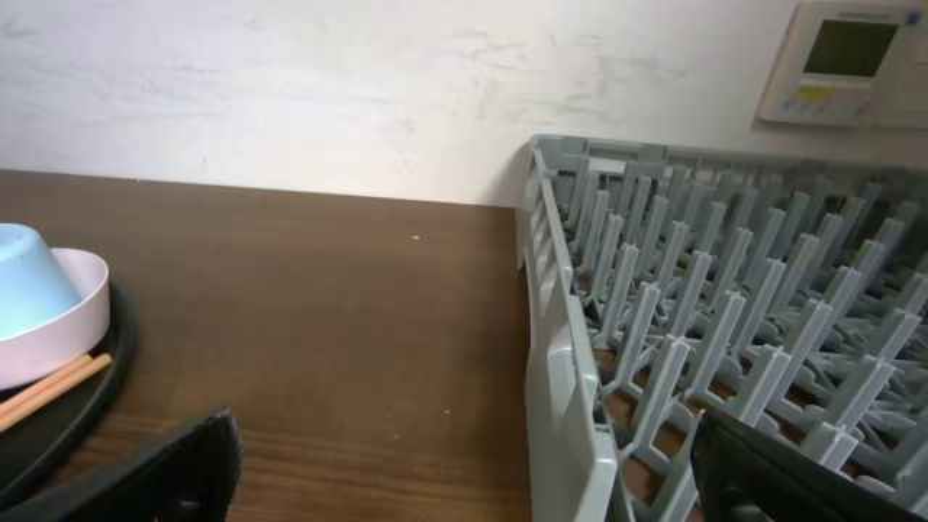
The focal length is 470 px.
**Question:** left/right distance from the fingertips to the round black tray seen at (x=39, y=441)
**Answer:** Measured left/right from the fingertips, the round black tray seen at (x=39, y=441) sits 25.0 cm left.

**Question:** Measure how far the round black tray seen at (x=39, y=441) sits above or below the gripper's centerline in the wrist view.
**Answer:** In the gripper's frame, the round black tray seen at (x=39, y=441) sits relative to its pointing line, up or down, at 14.2 cm down.

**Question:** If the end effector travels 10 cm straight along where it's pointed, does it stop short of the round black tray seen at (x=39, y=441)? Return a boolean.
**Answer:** true

